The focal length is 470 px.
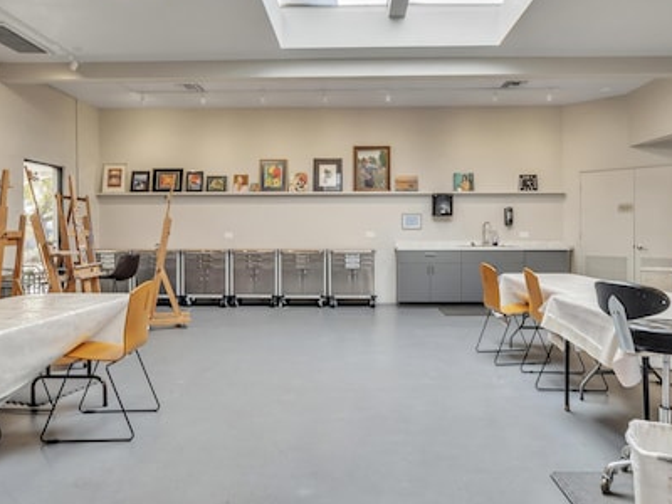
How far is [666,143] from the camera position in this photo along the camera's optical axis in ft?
23.8

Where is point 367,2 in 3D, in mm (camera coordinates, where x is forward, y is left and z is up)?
(5376, -374, 2962)

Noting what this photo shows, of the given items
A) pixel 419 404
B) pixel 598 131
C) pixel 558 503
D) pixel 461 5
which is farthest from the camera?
pixel 598 131

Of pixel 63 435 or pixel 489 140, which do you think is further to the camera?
pixel 489 140

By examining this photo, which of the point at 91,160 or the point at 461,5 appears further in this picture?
the point at 91,160

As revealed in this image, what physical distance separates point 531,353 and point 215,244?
582cm

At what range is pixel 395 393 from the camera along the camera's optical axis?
12.3 feet

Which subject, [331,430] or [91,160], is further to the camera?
[91,160]

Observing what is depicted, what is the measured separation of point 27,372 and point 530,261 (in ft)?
24.3

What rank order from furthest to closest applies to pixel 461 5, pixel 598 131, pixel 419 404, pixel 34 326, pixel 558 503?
1. pixel 598 131
2. pixel 461 5
3. pixel 419 404
4. pixel 34 326
5. pixel 558 503

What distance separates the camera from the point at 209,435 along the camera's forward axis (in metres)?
3.03

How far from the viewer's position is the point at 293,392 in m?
3.81

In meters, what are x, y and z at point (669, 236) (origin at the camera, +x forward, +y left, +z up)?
(7.36, -5.35, 0.27)

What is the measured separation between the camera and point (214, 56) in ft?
19.2

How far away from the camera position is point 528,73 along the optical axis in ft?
18.9

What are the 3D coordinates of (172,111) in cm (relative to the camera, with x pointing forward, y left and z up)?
(858, 302, 262)

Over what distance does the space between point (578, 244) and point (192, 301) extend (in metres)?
6.95

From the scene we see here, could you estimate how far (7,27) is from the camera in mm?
4926

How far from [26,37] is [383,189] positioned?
18.3 feet

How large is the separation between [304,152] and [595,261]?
5.49 metres

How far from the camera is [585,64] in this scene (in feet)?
19.0

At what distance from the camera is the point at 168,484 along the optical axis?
8.09 ft

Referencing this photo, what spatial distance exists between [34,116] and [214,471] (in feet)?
21.0
